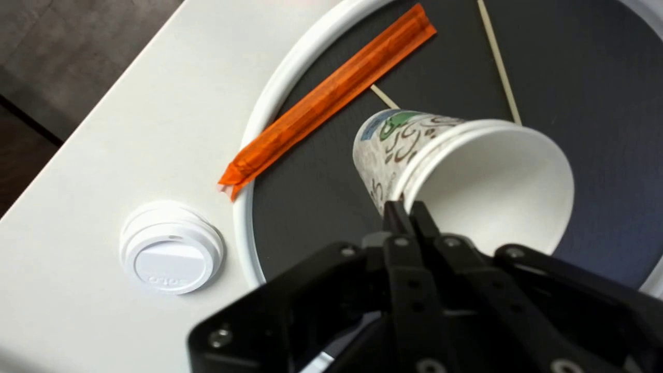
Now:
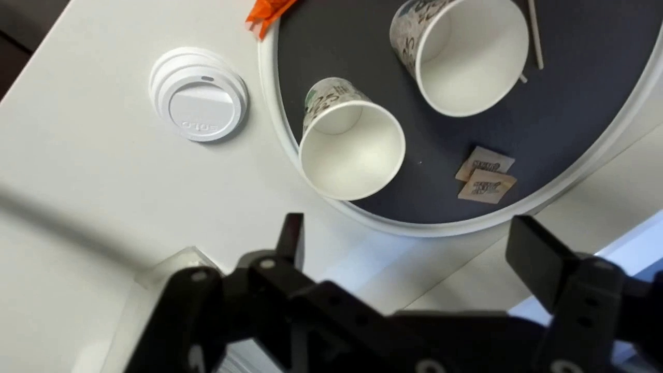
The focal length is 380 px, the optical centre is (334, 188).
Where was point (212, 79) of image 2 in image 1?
[180, 237]
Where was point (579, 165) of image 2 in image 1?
hidden
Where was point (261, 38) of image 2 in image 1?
[232, 200]
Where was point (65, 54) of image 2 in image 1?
[38, 208]
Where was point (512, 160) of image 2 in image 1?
hidden
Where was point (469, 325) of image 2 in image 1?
on the gripper
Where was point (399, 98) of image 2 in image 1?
hidden
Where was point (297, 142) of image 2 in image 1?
hidden
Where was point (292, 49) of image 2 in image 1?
[268, 207]
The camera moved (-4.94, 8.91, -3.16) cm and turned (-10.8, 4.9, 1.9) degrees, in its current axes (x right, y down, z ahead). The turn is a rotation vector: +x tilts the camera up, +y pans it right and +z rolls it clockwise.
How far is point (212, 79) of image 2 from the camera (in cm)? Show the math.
Same point in image 1: (180, 237)
Lens distortion: small
Without the rotation = (180, 237) rotated by (10.8, -4.9, -1.9) degrees = (143, 171)
Disparity in y = 171 - 79 = 92 px
Pixels from centre = 171 - 188 = -17 px
Depth = (focal length * move down - pixels from centre * move ahead) / disparity = (380 * 8.91 - (-17) * (-3.16)) / 92 = (3385.8 - 53.72) / 92 = 3332.08 / 92 = 36.2 cm
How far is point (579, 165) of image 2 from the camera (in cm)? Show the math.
Same point in image 1: hidden, so can't triangulate
Depth by eye ~ 49.9 cm
